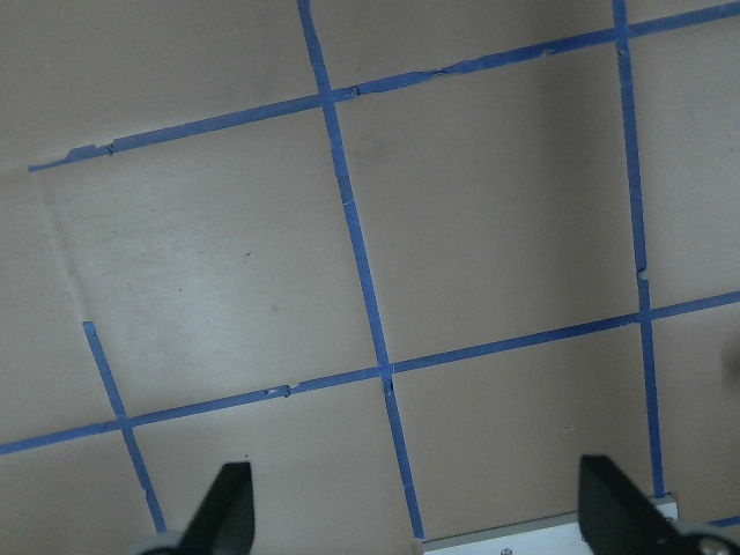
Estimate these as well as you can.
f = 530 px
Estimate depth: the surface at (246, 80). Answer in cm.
42.4 cm or so.
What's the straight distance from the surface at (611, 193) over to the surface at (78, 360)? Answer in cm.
My estimate is 49.0 cm.
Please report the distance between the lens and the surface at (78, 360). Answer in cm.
The camera is 47.9 cm from the surface at (78, 360).
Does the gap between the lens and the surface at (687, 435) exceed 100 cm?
No.
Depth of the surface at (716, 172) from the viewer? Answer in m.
Approximately 0.452 m.
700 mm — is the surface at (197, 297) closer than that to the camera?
Yes.
